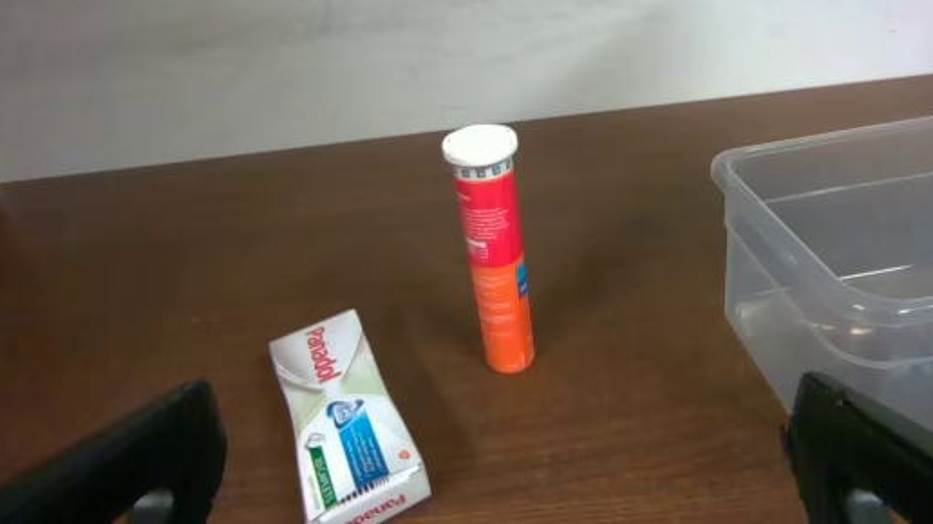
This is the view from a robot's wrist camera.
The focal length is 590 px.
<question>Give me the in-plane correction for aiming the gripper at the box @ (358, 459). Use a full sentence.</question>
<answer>The sideways and vertical offset from the gripper's axis to the box @ (358, 459) is 2.5 inches left and 5.4 inches down.</answer>
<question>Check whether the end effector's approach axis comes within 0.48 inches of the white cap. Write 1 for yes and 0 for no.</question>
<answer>0</answer>
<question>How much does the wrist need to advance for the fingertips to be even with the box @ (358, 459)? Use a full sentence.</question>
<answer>Moving straight along its axis, the tool tip reaches the level of the box @ (358, 459) after 4.1 inches.</answer>
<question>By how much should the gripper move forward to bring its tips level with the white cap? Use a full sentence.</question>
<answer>The white cap lies ahead of the gripper tips, along the gripper axis, by 7.1 inches.</answer>
